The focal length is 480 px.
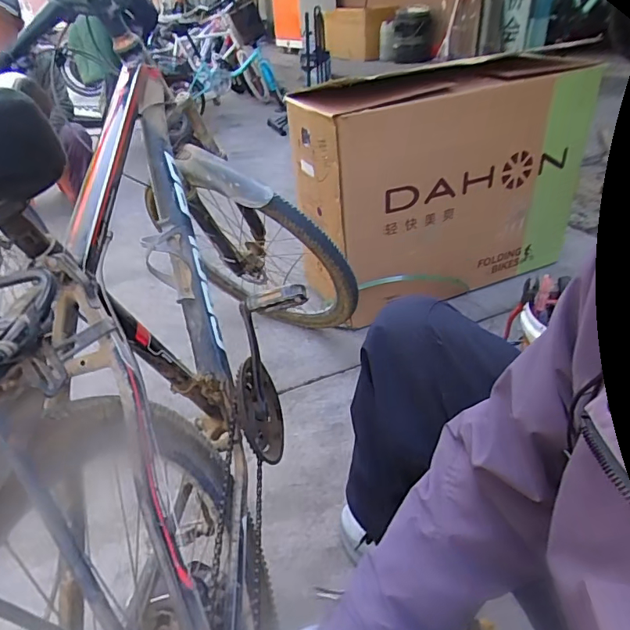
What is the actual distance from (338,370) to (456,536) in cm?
94.3

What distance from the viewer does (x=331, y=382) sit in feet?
4.448

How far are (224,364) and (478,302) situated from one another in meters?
1.058

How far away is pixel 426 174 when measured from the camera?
4.369 ft

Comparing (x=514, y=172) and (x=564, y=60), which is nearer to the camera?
(x=564, y=60)

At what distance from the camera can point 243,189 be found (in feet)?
3.351

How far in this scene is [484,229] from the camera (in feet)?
5.028

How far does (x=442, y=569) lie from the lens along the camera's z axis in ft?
1.495

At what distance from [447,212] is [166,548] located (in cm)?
123.5

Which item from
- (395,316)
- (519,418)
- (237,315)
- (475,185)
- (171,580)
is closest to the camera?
(519,418)

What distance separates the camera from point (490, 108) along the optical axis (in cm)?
125.9

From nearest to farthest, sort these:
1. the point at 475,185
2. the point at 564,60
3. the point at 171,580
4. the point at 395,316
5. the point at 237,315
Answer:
the point at 171,580, the point at 395,316, the point at 564,60, the point at 475,185, the point at 237,315

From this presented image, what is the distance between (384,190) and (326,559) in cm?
92.5

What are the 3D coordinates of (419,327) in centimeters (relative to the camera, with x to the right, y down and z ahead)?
(12.4, 1.4, 57.0)

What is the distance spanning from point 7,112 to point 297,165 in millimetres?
1198

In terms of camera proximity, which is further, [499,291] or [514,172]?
[499,291]

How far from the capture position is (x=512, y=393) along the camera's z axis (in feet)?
1.348

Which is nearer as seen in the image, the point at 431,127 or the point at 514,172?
the point at 431,127

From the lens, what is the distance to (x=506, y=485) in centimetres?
44.2

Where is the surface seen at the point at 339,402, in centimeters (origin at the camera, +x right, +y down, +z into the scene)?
(6.6, 23.3, 128.5)

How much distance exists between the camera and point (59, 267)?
473mm

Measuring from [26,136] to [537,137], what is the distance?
1362 millimetres

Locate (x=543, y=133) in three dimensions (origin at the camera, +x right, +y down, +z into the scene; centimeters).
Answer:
(64.6, -51.3, 135.6)
